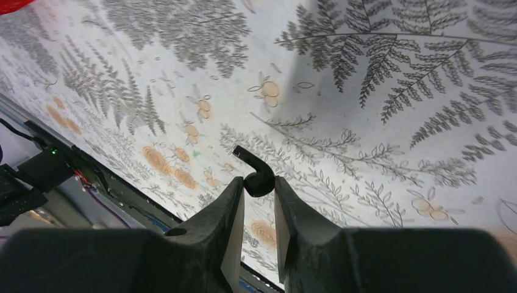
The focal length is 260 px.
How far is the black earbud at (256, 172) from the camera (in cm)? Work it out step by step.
True span ≈ 2.5 cm
Edge pixels: (249, 152), (264, 195)
Span in pixels = √((264 - 249)² + (195 - 152)²) = 46 px
Depth = focal length · true span / span in pixels = 260 · 2.5 / 46 = 14.1 cm
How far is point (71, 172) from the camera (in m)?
0.469
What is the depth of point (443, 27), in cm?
9.3
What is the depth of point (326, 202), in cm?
18.5
